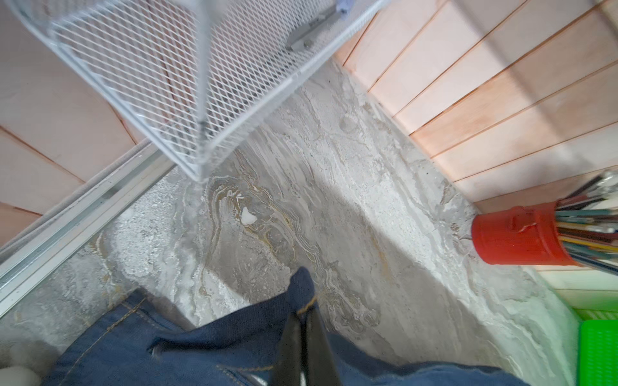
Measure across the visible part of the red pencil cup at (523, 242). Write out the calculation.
Physical size: about 9.0 cm
Edge pixels: (519, 206), (526, 264)
Size in the image = sqrt((526 - 519)^2 + (264 - 206)^2) = 58 px
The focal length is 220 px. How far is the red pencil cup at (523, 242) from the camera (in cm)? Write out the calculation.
Distance = focal length * physical size / size in the image = 220 * 9.0 / 58 = 34.1 cm
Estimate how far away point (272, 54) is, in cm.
18.2
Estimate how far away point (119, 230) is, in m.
0.225
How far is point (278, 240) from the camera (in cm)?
28.1
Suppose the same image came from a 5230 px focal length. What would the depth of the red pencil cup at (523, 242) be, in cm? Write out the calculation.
Distance = focal length * physical size / size in the image = 5230 * 9.0 / 58 = 811.6 cm
